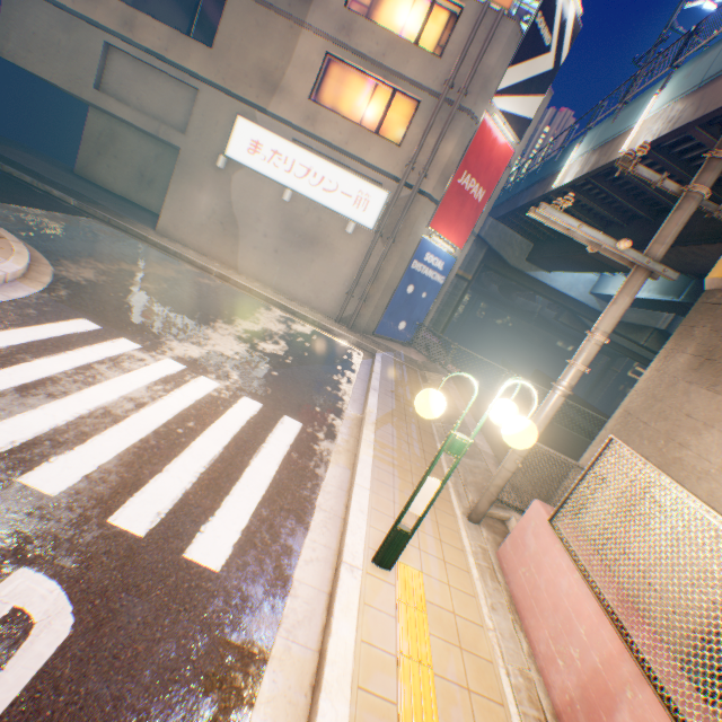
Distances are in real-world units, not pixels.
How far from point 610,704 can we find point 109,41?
20.6 m

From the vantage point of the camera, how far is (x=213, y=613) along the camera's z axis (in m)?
2.85

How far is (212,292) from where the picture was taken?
11.0 meters

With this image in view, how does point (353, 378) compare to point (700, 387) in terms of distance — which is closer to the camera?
point (700, 387)

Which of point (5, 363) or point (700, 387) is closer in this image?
point (5, 363)

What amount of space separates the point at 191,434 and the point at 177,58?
1513cm

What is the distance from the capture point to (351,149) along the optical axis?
13.3 meters

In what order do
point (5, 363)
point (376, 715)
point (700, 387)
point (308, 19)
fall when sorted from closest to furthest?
point (376, 715)
point (5, 363)
point (700, 387)
point (308, 19)

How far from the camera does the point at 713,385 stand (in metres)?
4.74

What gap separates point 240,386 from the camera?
6438mm

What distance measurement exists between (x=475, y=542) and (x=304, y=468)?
2.57 metres

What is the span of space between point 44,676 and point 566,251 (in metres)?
24.5

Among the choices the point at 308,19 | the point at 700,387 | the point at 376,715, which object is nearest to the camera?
the point at 376,715

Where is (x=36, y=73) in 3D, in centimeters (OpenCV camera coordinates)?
(-1209, -1070, 1345)

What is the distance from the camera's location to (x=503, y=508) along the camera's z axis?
5.86 meters

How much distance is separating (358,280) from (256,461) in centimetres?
1037

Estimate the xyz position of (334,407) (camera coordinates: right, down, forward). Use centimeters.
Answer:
(-55, 97, 745)

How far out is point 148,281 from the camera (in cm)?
926

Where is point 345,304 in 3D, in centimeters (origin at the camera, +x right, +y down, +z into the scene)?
(-60, -225, 1427)

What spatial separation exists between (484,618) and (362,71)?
1576 centimetres

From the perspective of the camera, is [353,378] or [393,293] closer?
[353,378]

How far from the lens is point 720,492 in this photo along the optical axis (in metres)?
4.10

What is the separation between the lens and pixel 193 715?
7.41ft
